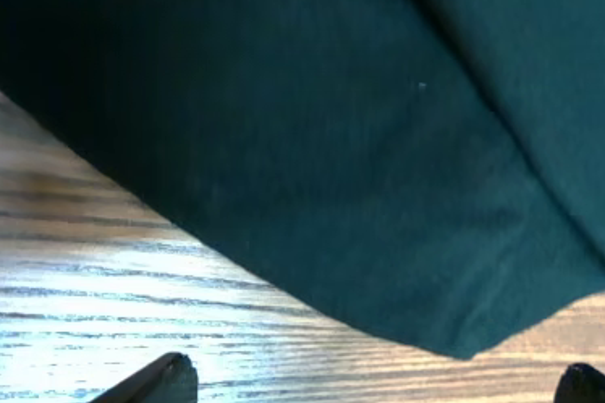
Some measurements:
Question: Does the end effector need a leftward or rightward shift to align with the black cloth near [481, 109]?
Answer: right

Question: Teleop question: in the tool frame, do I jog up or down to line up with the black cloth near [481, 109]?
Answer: up

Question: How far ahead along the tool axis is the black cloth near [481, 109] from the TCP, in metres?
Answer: 0.064

